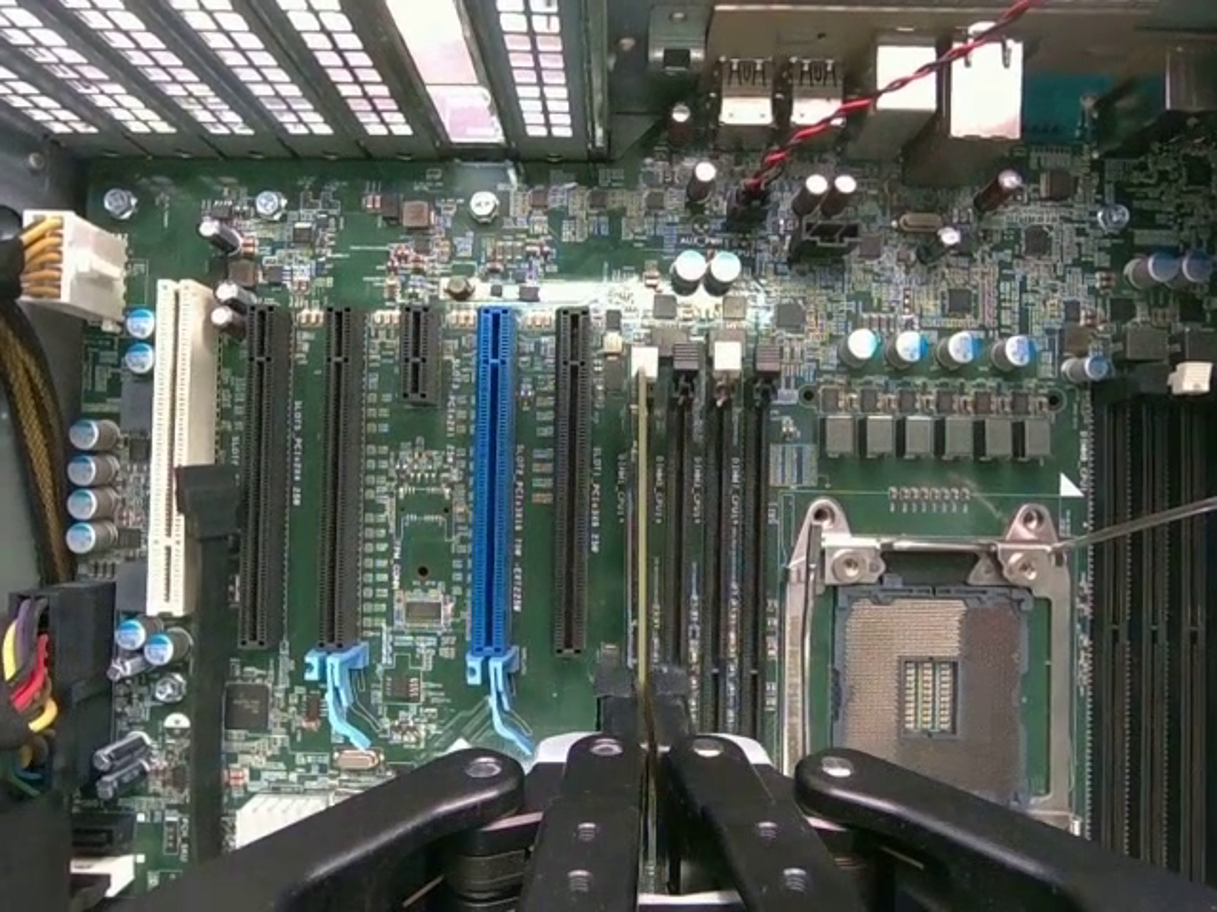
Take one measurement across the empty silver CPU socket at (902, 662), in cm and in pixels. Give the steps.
True span ≈ 7.7 cm
Endpoints: (786, 660), (1073, 665)
Span in pixels = √((1073 − 786)² + (665 − 660)²) = 287 px
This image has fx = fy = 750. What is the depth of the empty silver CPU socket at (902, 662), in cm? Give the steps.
Depth = focal length × true span / span in pixels = 750 × 7.7 / 287 = 20.1 cm
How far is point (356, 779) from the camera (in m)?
0.200
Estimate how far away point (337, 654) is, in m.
0.189
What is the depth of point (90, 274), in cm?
18.7
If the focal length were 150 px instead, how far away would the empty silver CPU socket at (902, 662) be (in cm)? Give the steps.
Depth = focal length × true span / span in pixels = 150 × 7.7 / 287 = 4.0 cm
